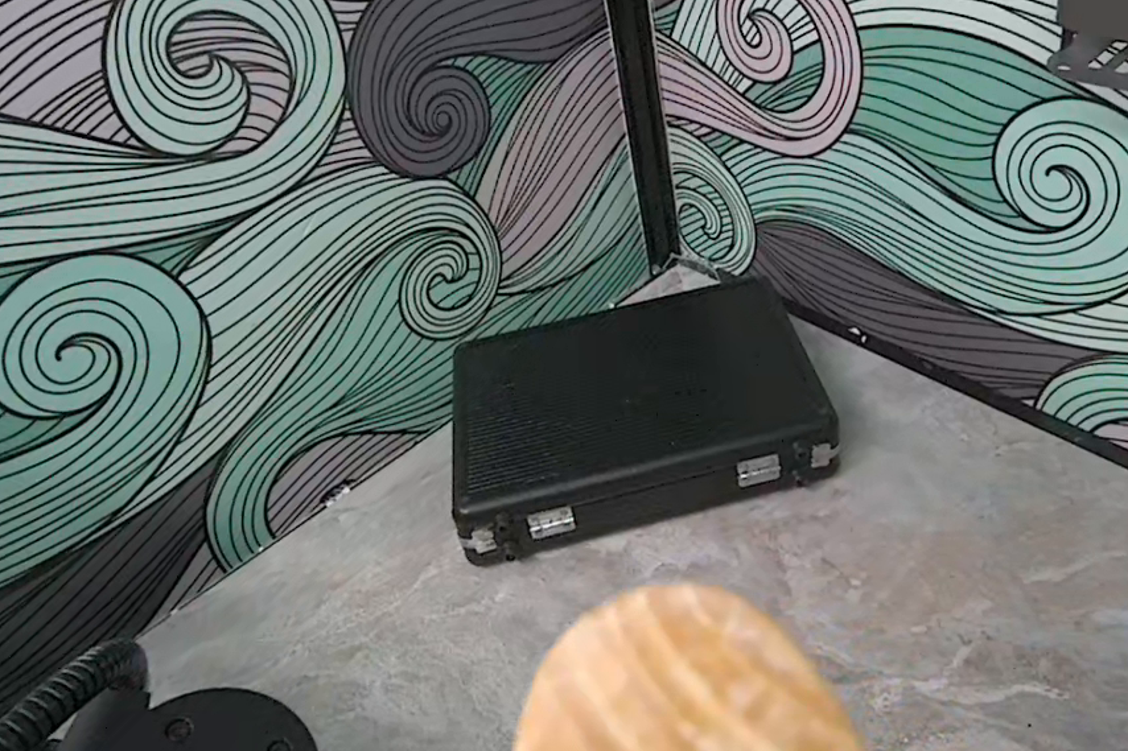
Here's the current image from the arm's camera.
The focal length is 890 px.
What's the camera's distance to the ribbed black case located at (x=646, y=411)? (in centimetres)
Close to 72.1cm.
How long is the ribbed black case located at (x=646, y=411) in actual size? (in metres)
Approximately 0.298m.
